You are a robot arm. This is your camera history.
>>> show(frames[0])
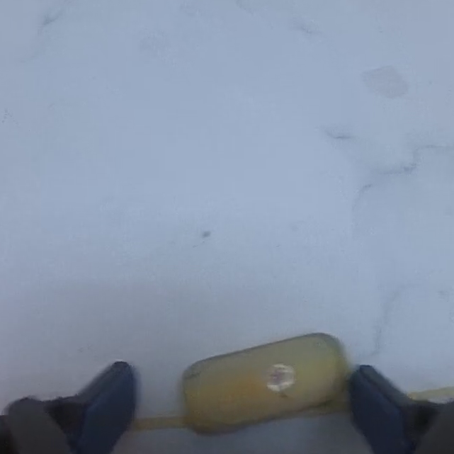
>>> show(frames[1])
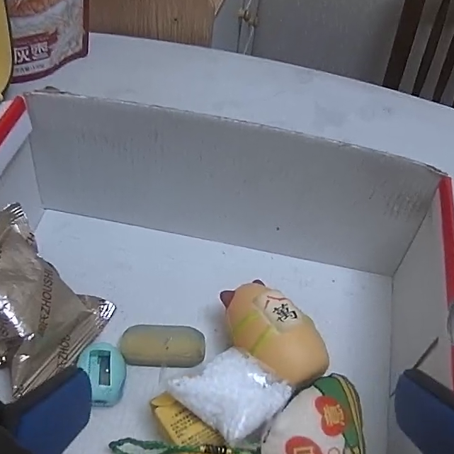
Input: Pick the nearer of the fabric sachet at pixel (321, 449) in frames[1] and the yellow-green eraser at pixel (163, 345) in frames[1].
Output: Closer: the fabric sachet
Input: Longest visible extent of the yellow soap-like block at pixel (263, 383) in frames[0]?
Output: I'd guess 0.052 m.
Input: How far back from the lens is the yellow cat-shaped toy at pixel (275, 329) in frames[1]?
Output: 0.300 m from the camera.
